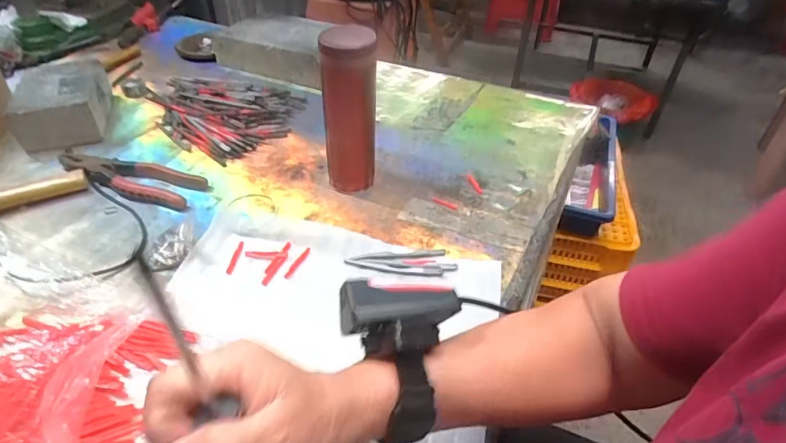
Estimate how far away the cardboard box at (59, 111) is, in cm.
68.6
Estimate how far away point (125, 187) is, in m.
0.59
